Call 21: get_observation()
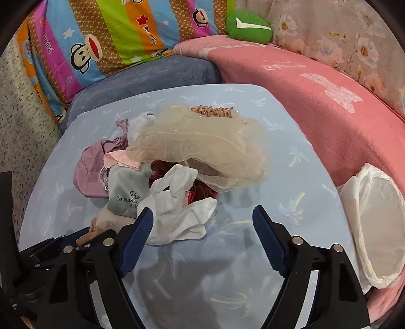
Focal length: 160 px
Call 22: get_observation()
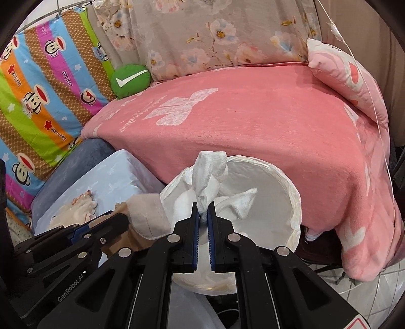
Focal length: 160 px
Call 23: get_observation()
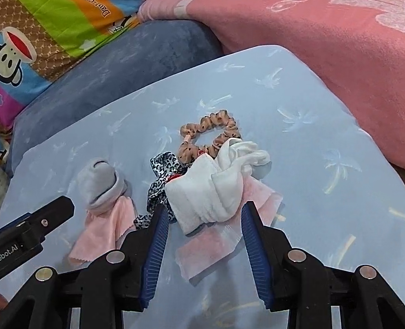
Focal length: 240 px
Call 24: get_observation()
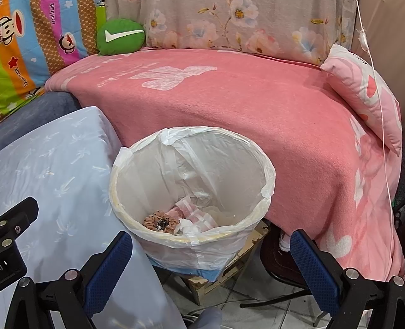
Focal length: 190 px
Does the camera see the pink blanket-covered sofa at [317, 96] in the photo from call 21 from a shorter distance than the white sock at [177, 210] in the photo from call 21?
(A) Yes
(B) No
B
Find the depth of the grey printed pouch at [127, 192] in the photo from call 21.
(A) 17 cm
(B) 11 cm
A
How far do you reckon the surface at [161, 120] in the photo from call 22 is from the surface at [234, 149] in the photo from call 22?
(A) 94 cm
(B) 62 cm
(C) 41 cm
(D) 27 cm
D
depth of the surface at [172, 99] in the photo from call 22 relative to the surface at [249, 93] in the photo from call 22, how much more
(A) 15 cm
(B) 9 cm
A
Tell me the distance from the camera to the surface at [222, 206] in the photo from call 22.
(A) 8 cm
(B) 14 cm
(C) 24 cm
B
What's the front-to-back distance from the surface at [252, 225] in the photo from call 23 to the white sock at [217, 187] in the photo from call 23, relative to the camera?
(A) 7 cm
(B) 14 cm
A
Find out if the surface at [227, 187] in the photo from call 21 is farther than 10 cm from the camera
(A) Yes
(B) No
A
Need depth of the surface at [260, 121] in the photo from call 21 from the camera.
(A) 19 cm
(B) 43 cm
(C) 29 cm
C
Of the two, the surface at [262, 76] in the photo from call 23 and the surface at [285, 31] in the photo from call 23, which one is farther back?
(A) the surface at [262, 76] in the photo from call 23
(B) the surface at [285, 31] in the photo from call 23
B
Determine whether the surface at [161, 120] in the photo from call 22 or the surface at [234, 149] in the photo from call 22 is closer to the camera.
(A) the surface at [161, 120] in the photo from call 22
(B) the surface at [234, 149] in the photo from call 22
B
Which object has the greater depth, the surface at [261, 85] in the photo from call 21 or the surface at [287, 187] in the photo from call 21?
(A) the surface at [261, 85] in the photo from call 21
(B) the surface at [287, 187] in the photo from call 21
A
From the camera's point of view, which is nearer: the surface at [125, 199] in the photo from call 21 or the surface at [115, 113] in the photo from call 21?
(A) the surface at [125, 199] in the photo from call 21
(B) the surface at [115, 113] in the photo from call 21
A
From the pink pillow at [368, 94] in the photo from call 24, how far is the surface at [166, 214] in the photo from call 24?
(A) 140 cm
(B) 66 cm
B
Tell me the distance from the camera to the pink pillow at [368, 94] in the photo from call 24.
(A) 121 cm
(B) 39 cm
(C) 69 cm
B
